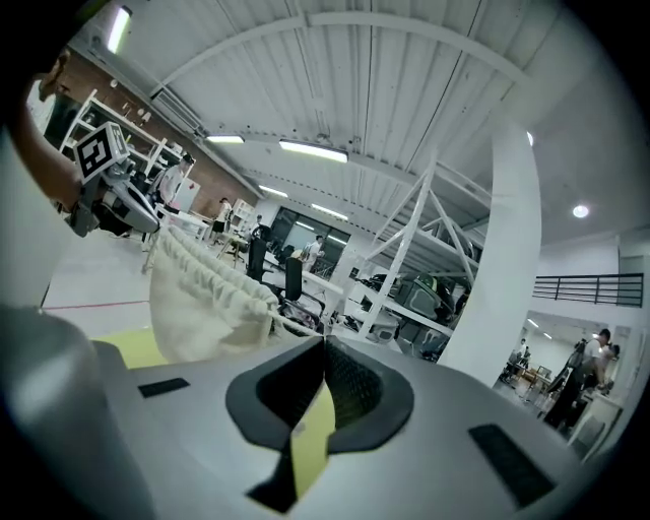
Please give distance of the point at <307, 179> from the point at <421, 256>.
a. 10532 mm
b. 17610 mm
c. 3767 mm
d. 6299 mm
c. 3767 mm
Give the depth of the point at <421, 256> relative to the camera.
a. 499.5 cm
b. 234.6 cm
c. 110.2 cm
c. 110.2 cm
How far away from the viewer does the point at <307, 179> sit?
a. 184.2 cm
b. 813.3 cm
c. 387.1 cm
c. 387.1 cm
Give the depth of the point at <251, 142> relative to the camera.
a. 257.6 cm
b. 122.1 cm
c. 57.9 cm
a. 257.6 cm
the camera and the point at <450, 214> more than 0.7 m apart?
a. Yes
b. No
a. Yes
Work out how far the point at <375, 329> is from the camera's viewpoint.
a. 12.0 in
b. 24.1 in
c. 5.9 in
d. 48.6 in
d. 48.6 in
